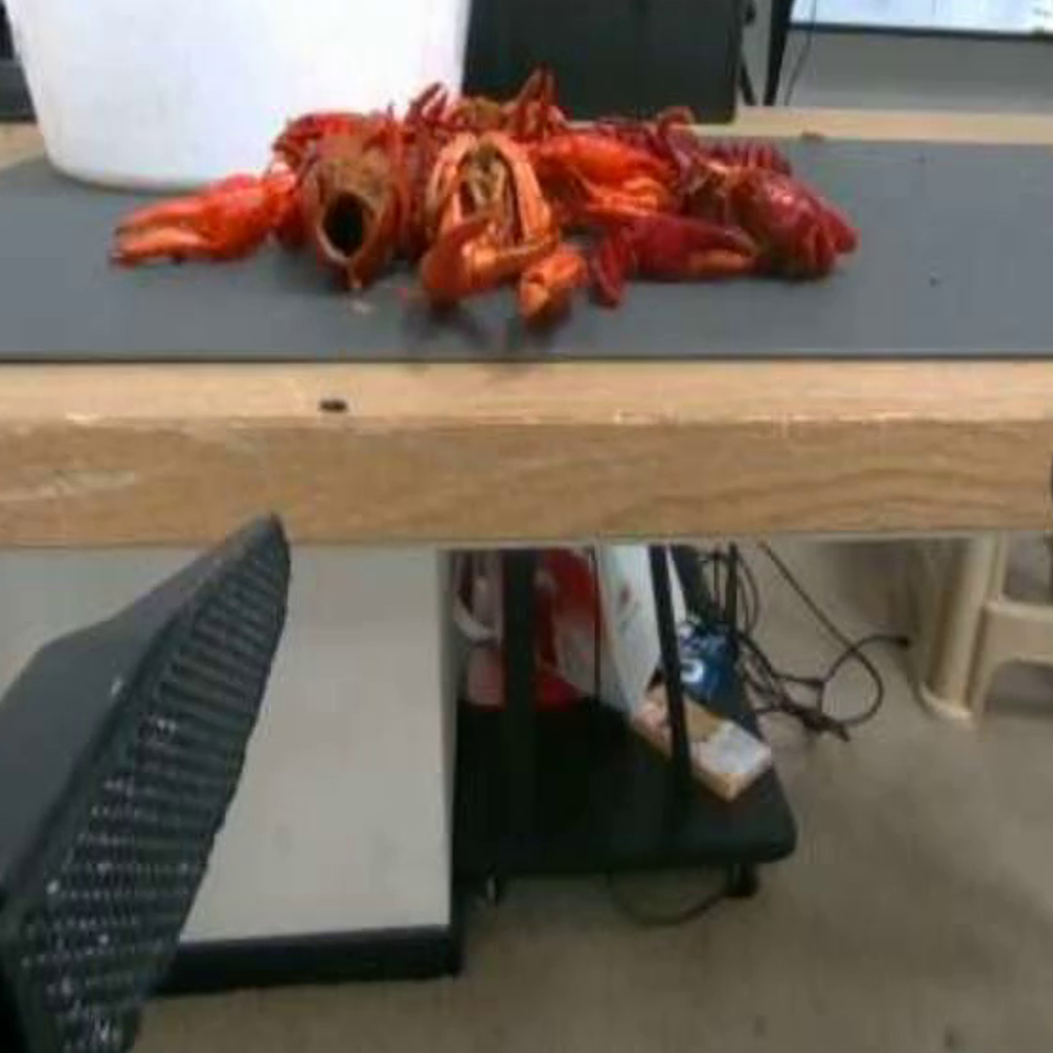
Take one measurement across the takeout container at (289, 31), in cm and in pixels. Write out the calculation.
Real span ≈ 18.6 cm
Opposite edges: (13, 26), (464, 35)
Apparent span = √((464 − 13)² + (35 − 26)²) = 451 px
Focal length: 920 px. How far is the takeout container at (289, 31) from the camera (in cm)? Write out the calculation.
Depth = focal length × real span / apparent span = 920 × 18.6 / 451 = 37.9 cm
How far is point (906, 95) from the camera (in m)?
3.00
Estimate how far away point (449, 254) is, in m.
0.22
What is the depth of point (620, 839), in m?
1.15
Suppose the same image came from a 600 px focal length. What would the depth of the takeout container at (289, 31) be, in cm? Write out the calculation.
Depth = focal length × real span / apparent span = 600 × 18.6 / 451 = 24.7 cm
